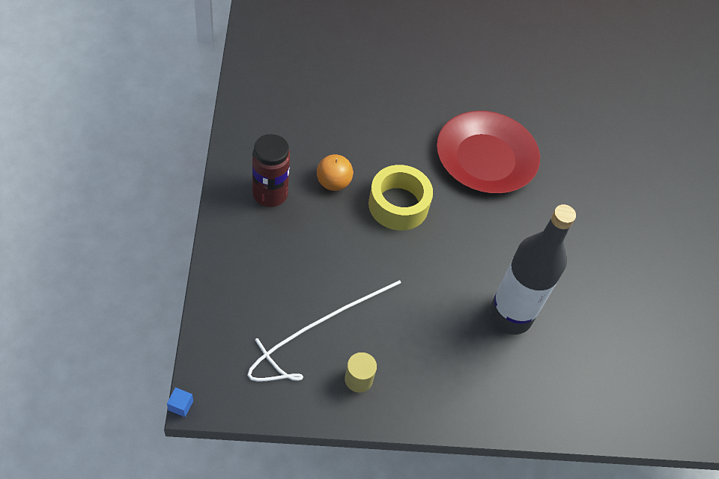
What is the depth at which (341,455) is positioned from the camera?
193.1 centimetres

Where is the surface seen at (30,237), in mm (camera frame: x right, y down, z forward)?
(-824, -5, 2150)

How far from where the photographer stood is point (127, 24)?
257.6cm

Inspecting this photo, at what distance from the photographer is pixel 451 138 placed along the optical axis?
1621mm

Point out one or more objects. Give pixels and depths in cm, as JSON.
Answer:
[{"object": "block", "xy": [180, 402], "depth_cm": 127.2}]

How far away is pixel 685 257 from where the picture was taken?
5.061 ft

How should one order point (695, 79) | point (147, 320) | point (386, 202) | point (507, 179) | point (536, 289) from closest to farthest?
1. point (536, 289)
2. point (386, 202)
3. point (507, 179)
4. point (695, 79)
5. point (147, 320)

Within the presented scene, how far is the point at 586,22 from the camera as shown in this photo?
1.85 m

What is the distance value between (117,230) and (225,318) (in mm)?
908

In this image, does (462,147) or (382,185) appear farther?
(462,147)

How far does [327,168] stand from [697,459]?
76.3 cm

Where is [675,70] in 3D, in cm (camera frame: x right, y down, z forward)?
(66.2, -35.4, 179.9)

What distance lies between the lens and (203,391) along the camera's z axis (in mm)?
1314

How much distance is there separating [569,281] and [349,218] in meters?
0.40

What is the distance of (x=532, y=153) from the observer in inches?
63.50

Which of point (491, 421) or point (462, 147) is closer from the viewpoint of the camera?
point (491, 421)

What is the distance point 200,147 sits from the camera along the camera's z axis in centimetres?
235.5

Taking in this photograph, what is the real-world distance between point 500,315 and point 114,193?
4.074 feet
